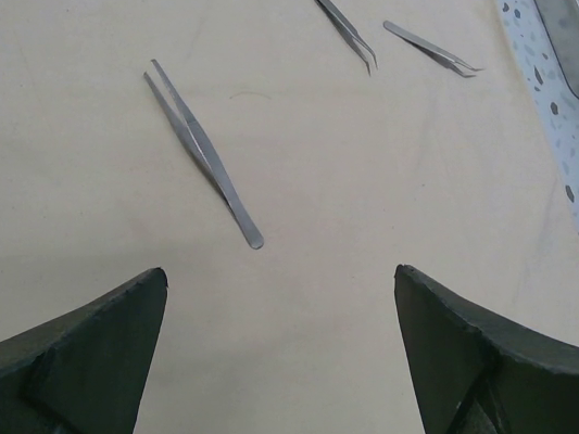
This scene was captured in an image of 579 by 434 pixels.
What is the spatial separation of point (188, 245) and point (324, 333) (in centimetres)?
10.5

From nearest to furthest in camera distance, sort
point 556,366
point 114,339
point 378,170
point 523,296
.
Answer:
point 556,366, point 114,339, point 378,170, point 523,296

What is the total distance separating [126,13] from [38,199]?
0.14m

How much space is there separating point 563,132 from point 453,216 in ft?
0.81

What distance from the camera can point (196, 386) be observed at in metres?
0.24

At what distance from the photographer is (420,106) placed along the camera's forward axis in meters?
0.38

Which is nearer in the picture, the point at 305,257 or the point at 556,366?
the point at 556,366

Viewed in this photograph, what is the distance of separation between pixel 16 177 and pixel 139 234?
0.07 m

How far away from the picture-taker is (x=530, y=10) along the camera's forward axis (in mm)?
539

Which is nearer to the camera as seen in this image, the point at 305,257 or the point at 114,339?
the point at 114,339

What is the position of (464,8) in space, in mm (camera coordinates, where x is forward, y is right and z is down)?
(456, 196, -234)

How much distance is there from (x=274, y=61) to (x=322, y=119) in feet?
0.19

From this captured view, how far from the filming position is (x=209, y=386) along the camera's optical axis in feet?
0.79

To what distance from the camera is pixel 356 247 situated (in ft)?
1.01

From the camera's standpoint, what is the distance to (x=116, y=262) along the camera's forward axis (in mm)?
237

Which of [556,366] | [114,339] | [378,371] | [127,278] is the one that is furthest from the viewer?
[378,371]

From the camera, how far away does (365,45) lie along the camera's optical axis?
0.36 m

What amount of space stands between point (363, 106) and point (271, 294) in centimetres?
17.9

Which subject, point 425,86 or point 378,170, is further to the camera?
point 425,86

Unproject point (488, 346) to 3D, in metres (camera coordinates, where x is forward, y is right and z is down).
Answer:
(0.078, 0.037, 0.024)

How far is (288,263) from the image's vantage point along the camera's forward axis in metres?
0.28

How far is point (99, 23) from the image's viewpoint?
270 mm

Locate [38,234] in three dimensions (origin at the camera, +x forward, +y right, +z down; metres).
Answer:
(0.224, -0.131, 0.009)
